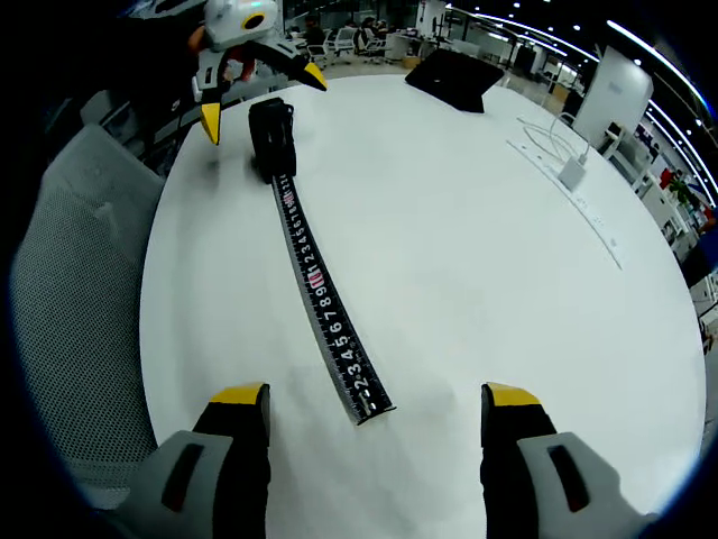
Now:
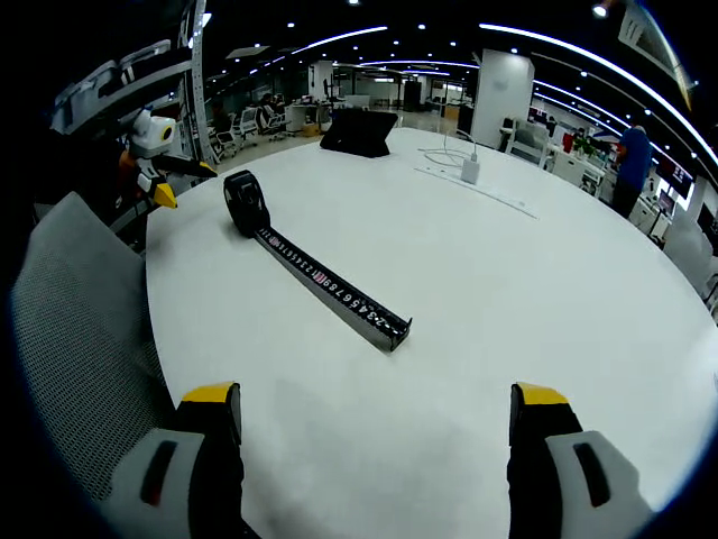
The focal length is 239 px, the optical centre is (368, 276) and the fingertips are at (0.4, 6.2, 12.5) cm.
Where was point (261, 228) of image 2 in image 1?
[283, 174]
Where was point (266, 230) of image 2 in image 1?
[286, 179]
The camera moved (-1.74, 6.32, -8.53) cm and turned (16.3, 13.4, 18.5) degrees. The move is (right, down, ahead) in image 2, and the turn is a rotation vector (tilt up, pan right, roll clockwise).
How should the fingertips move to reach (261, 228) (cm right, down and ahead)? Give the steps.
Same point in image 1: (283, 174)
Lens distortion: noticeable, but triangulation still works here
With the camera's turn undone = (283, 174) rotated by (-16.3, -13.4, -18.5) degrees = (201, 281)
Parallax in x = 201 − 261 = -60 px
Pixels from centre = 201 − 368 = -167 px
Depth = (focal length × move right − pixels from centre × move ahead) / parallax = (239 × (-1.74) − (-167) × (-8.53)) / (-60) = (-415.86 − 1424.51) / (-60) = -1840.37 / (-60) = 30.7 cm
Right of the camera ≈ -15.0 cm
Down from the camera ≈ -6.7 cm
From the fingertips = (right, down, depth) − fingertips = (-15.0, -6.7, 30.7) − (0.4, 6.2, 12.5) = (-15.4, -12.9, 18.2) cm
Between the fingers? no
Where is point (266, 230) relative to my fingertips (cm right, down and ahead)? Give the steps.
Same point in image 1: (286, 179)
Lens distortion: small
With the camera's turn undone = (286, 179) rotated by (-16.3, -13.4, -18.5) degrees = (206, 285)
Parallax in x = 206 − 266 = -60 px
Pixels from centre = 206 − 368 = -162 px
Depth = (focal length × move right − pixels from centre × move ahead) / parallax = (239 × (-1.74) − (-162) × (-8.53)) / (-60) = (-415.86 − 1381.86) / (-60) = -1797.72 / (-60) = 30.0 cm
Right of the camera ≈ -13.9 cm
Down from the camera ≈ -6.2 cm
From the fingertips = (right, down, depth) − fingertips = (-13.9, -6.2, 30.0) − (0.4, 6.2, 12.5) = (-14.3, -12.4, 17.5) cm
Between the fingers? no
